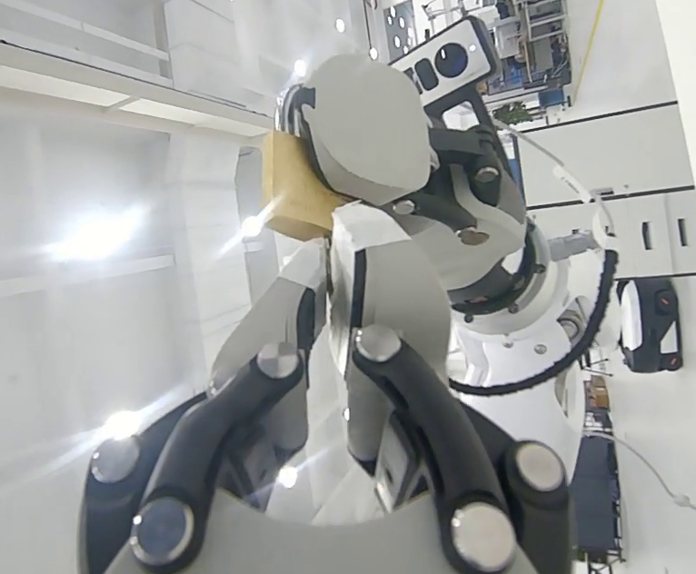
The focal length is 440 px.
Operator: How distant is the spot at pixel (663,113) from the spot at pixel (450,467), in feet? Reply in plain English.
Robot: The straight-line distance between the spot at pixel (450,467) and the spot at pixel (663,113) is 7.5 feet.
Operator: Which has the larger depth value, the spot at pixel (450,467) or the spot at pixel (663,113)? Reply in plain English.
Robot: Between the spot at pixel (450,467) and the spot at pixel (663,113), the object deeper in the scene is the spot at pixel (663,113).
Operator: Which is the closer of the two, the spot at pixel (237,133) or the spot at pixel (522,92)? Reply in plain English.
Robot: Comparing how far the spot at pixel (237,133) and the spot at pixel (522,92) are from the camera, the nearer is the spot at pixel (237,133).
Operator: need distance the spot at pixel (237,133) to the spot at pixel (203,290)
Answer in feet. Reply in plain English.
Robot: The vector from the spot at pixel (237,133) to the spot at pixel (203,290) has a length of 5.1 feet.
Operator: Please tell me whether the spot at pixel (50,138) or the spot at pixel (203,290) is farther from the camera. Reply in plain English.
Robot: As for the spot at pixel (50,138) and the spot at pixel (203,290), the farther away is the spot at pixel (203,290).
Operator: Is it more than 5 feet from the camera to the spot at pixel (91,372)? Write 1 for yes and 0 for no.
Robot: 1
